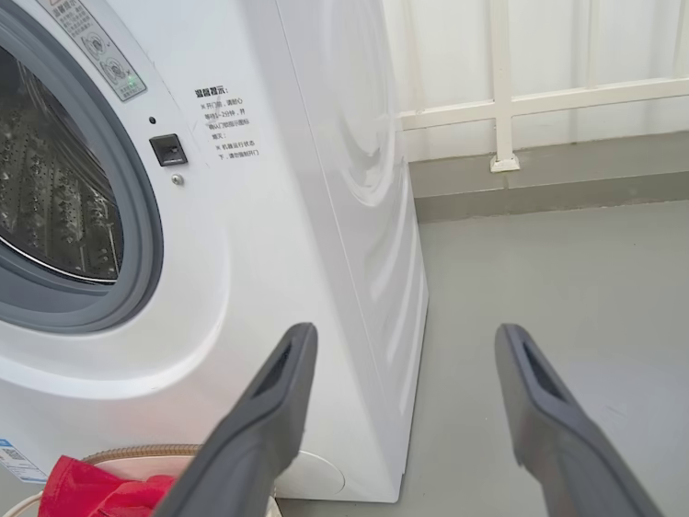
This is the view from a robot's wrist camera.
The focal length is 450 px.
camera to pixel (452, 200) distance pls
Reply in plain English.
The camera is separated from pixel (452, 200) by 1200 millimeters.

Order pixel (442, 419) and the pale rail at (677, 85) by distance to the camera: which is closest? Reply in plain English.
Of the two, pixel (442, 419) and the pale rail at (677, 85), the one nearest the camera is pixel (442, 419).

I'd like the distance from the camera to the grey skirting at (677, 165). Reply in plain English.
Looking through the camera, the grey skirting at (677, 165) is about 1045 millimeters away.

